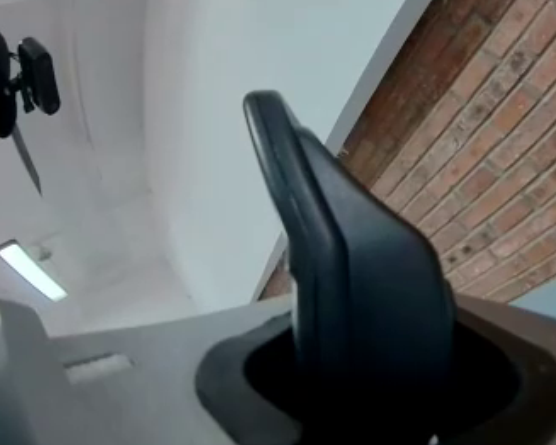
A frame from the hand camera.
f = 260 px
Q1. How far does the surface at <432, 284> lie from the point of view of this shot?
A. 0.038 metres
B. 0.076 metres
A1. B.

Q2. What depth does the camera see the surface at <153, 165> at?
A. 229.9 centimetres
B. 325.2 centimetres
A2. A.

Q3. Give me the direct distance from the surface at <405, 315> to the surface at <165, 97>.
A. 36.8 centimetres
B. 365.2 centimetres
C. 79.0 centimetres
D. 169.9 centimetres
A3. D.

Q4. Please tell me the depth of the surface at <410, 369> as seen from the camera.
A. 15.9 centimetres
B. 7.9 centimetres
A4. B.

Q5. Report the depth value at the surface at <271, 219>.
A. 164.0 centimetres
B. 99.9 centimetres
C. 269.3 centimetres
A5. B.

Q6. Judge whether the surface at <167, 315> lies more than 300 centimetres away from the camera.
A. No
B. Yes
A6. B.

